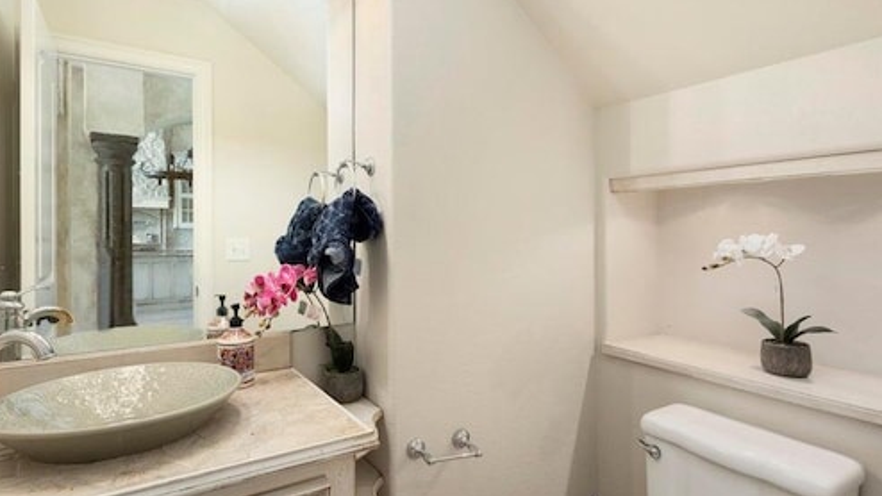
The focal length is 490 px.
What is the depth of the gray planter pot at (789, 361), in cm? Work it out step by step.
Endpoints: (759, 358), (812, 358)
Physical size ≈ 14.5 cm
Size in pixels = 812 − 759 = 53 px
Distance from the camera = focal length × physical size / size in pixels = 490 × 14.5 / 53 = 134.1 cm
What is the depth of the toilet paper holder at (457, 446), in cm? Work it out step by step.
Endpoints: (406, 454), (475, 444)
Physical size ≈ 19.6 cm
Size in pixels = √((475 − 406)² + (454 − 444)²) = 70 px
Distance from the camera = focal length × physical size / size in pixels = 490 × 19.6 / 70 = 137.2 cm
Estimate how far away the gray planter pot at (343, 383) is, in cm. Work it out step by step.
Endpoints: (321, 385), (366, 385)
Physical size ≈ 12.8 cm
Size in pixels = 366 − 321 = 45 px
Distance from the camera = focal length × physical size / size in pixels = 490 × 12.8 / 45 = 139.4 cm
